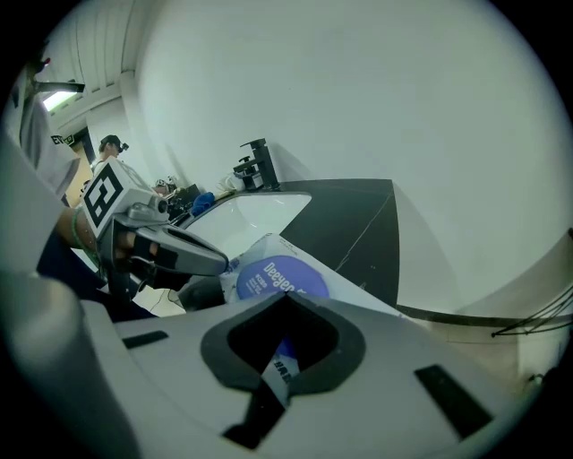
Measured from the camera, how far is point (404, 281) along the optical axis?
44.3 centimetres

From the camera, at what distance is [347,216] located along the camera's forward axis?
22.8cm

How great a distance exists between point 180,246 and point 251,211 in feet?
1.51

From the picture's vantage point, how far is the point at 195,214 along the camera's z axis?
1.682 ft

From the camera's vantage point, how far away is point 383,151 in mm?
280

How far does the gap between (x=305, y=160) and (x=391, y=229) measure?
0.35 metres

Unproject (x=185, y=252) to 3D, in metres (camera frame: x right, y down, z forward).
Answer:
(-0.097, 0.023, 0.111)

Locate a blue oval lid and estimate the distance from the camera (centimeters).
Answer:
(283, 277), 11.9 centimeters

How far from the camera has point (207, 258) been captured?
0.409ft

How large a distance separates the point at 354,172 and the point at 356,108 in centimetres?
17.5

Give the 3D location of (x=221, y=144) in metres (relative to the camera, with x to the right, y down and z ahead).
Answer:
(-0.331, -0.421, 0.583)

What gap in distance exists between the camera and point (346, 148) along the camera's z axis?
332 mm

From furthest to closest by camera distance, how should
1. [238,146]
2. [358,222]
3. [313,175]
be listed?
[238,146]
[313,175]
[358,222]

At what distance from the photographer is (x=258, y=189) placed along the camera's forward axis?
52.7 centimetres

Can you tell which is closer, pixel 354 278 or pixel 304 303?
pixel 304 303

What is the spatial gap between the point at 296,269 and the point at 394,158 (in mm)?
379

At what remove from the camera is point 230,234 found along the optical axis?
1.873 feet

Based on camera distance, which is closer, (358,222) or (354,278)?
(354,278)
